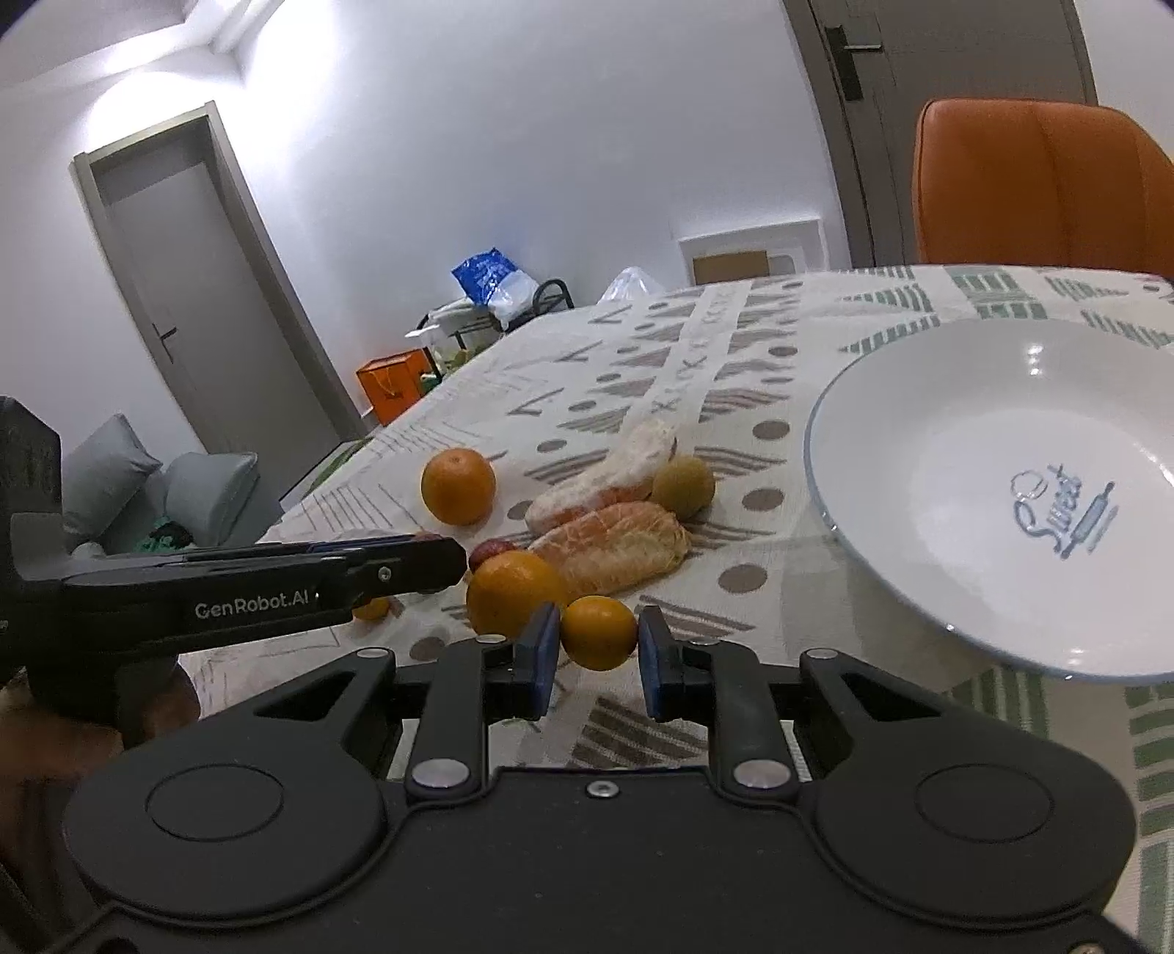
Can you tell me which is farther away, the small yellow fruit at (596,624) or the plate at (992,465)?
The plate.
How wide does the greenish fruit at (682,485) measure? A rough figure will do.
Approximately 1 inch.
